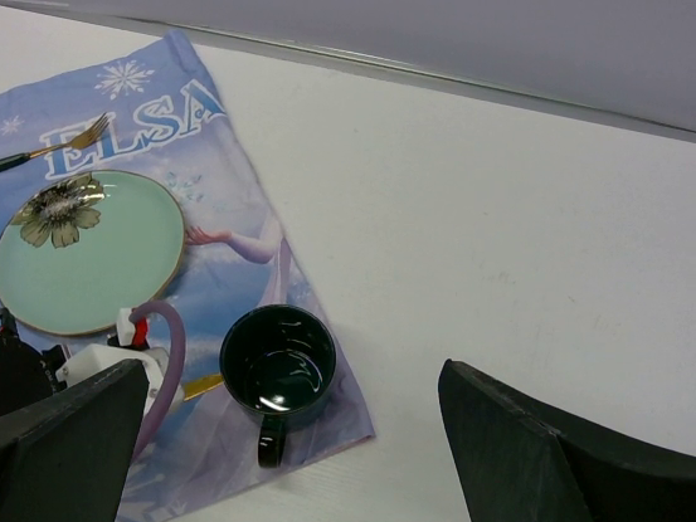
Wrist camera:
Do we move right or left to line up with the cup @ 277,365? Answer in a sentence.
With the gripper as reference, the cup @ 277,365 sits to the left.

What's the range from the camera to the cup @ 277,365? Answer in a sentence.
The cup @ 277,365 appears at a camera distance of 44.6cm.

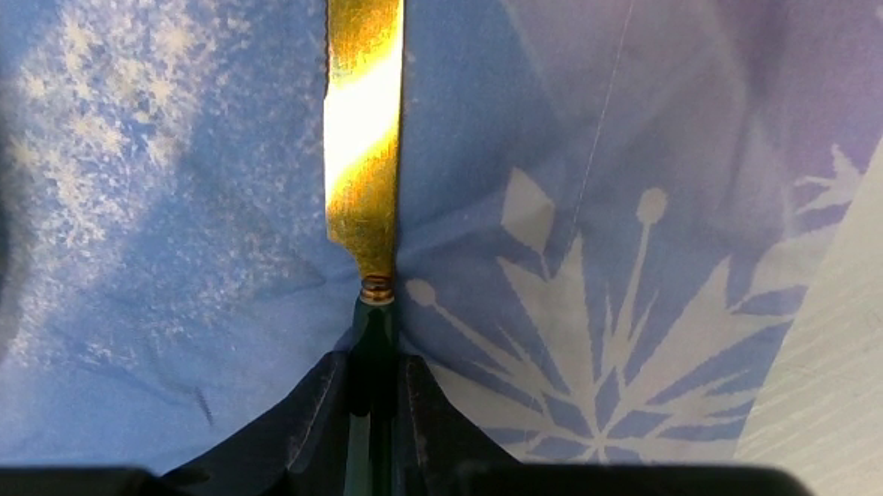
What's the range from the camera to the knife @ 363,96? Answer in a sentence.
The knife @ 363,96 appears at a camera distance of 11.8cm.

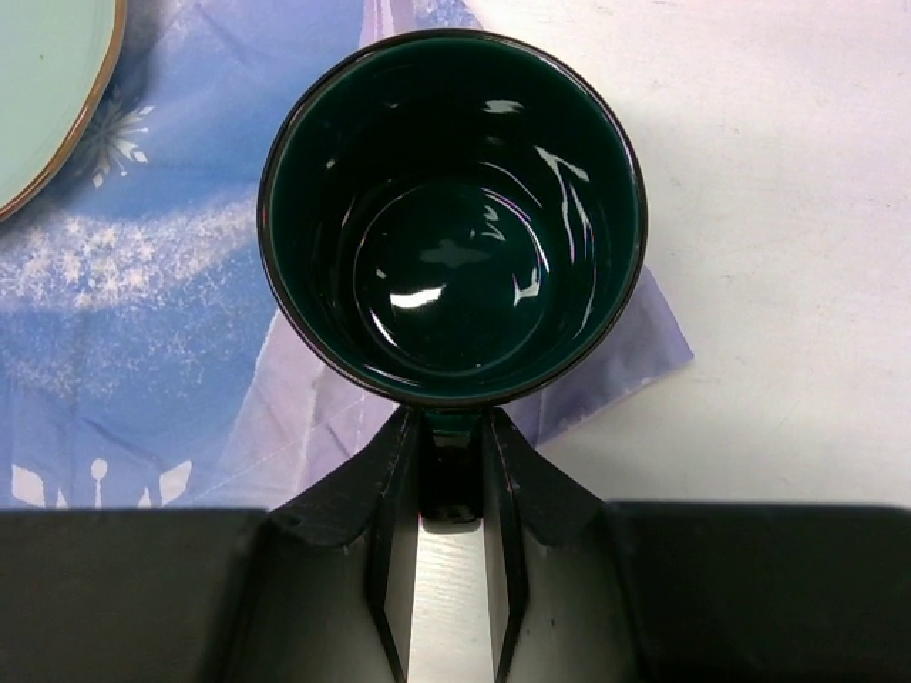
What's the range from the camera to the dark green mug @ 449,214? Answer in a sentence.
The dark green mug @ 449,214 appears at a camera distance of 18.6cm.

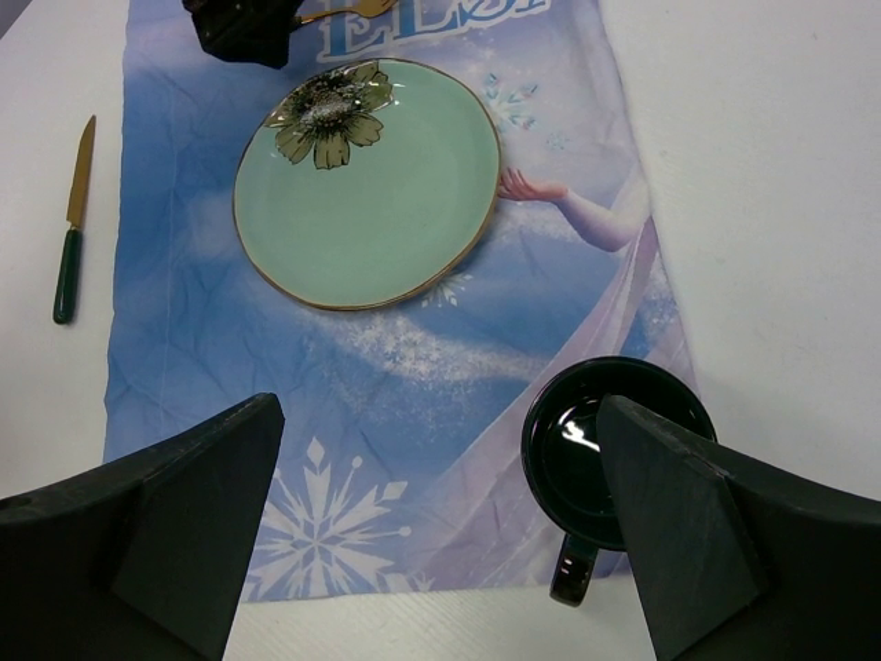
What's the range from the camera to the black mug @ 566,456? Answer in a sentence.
The black mug @ 566,456 appears at a camera distance of 31.7cm.

